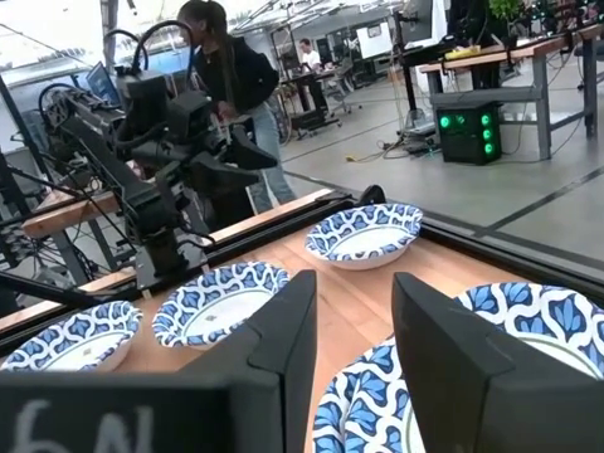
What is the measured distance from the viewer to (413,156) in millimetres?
3938

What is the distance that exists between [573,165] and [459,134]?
2.928ft

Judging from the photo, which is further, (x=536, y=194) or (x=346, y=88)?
(x=346, y=88)

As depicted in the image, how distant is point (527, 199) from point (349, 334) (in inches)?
95.71

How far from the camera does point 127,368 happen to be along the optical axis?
20.88 inches

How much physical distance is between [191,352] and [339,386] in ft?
0.89

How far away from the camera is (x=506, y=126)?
3.35 metres

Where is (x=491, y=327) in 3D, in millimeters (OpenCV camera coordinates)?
(34, 18, 72)

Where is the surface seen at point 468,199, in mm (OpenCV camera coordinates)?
(1125, -183, 2708)

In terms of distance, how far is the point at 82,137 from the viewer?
718mm

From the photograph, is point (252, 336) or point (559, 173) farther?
point (559, 173)

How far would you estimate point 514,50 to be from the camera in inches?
110.73

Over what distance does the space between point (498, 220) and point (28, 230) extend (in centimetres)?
234.7

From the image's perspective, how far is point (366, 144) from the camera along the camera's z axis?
4.50 meters

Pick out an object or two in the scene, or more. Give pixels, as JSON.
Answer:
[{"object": "person", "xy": [214, 50]}]

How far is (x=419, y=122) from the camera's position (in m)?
4.26

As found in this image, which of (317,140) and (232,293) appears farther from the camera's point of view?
(317,140)

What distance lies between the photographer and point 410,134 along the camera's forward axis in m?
4.09
